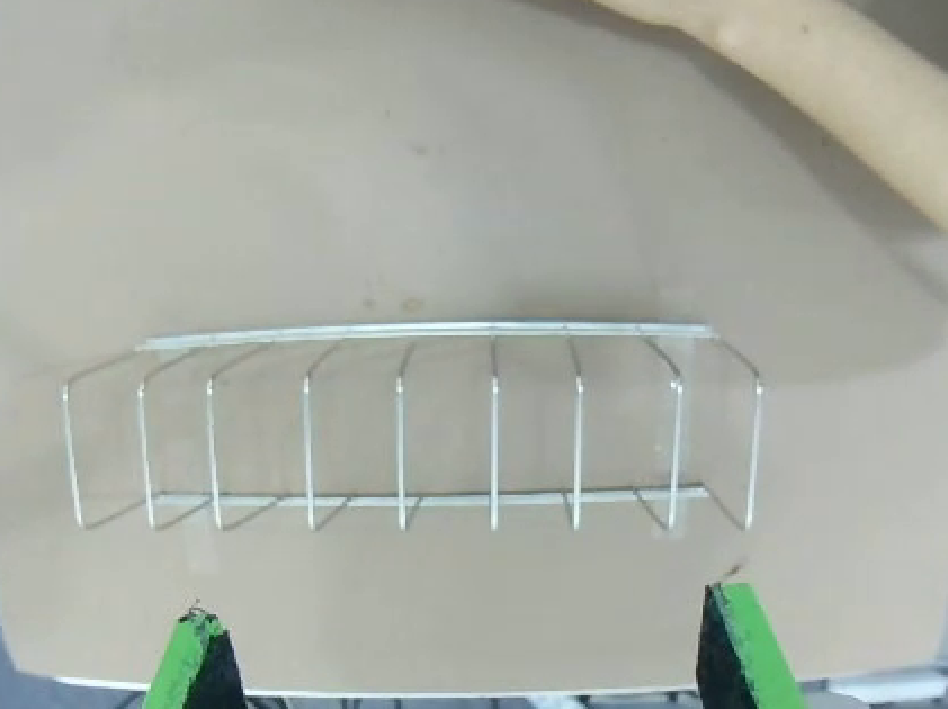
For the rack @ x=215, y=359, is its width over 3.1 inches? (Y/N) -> Y
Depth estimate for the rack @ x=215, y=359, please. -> about 41.7 centimeters
